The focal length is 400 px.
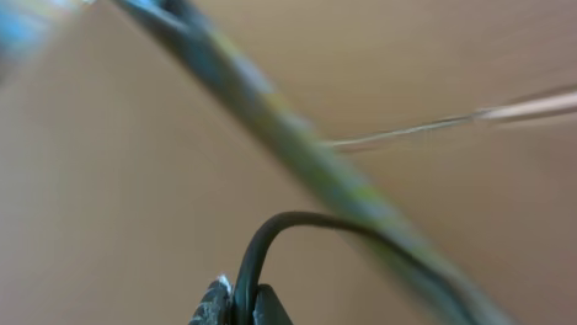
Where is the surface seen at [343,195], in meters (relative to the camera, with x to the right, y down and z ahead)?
(0.072, 0.043, 0.539)

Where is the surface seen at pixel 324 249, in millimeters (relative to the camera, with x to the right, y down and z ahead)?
(43, 109, 508)

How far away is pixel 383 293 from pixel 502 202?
0.217m

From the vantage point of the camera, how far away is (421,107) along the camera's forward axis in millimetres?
362

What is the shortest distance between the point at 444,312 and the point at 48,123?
22.92 inches

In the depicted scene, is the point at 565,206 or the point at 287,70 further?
the point at 287,70

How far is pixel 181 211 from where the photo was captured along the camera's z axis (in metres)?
0.417

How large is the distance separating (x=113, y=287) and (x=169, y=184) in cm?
11.5

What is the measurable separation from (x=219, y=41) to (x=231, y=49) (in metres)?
0.018

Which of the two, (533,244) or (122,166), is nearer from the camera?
(122,166)

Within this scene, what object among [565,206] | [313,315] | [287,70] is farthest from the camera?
[313,315]

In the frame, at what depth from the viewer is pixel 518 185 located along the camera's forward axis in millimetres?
372

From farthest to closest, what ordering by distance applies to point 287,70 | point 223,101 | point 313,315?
point 313,315 > point 223,101 > point 287,70

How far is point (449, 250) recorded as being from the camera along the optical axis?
0.553 metres

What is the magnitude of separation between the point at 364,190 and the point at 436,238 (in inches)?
4.40

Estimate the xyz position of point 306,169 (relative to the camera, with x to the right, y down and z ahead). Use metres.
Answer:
(0.022, 0.008, 0.515)

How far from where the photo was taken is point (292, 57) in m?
0.406

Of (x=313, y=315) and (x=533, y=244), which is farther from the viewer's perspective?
(x=313, y=315)

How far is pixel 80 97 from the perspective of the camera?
1.234 feet

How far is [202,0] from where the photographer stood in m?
0.412

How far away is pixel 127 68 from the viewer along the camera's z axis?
0.405 m

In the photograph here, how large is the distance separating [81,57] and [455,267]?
552 millimetres

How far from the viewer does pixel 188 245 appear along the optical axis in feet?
1.370
